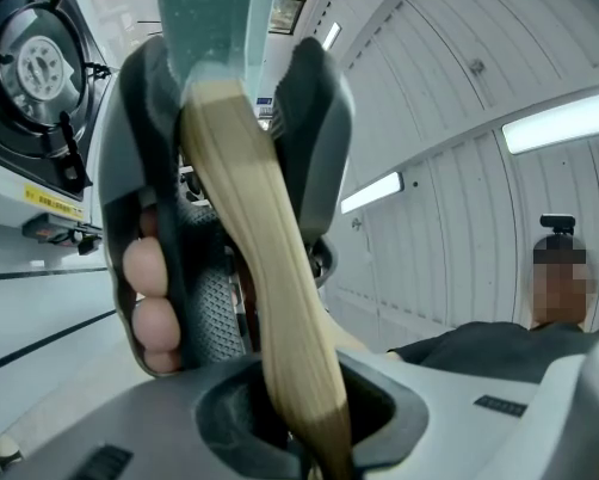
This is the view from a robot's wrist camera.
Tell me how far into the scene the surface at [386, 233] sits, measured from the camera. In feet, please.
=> 7.5
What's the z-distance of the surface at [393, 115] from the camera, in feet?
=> 5.9
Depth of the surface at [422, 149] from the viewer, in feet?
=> 4.7
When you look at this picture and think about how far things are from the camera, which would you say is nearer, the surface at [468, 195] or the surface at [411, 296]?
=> surface at [468, 195]
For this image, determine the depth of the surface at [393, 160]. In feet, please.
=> 6.4
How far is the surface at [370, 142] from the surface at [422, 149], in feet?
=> 3.1
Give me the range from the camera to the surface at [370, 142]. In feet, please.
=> 7.3
